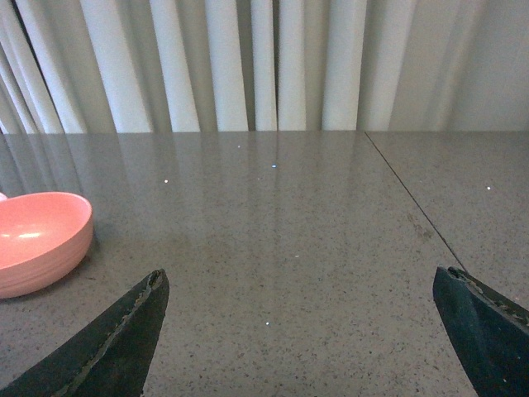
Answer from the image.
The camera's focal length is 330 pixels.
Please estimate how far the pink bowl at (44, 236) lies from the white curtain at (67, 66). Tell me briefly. Somewhere around 444 mm.
